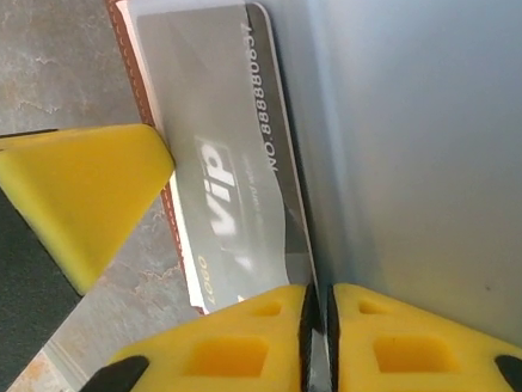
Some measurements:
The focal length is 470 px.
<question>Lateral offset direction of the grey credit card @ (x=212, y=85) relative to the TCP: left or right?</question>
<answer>left</answer>
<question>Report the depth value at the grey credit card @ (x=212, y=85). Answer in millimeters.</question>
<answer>102 millimeters</answer>
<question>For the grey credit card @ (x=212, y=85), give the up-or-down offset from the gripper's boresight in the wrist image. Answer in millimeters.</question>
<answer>36 millimeters up</answer>
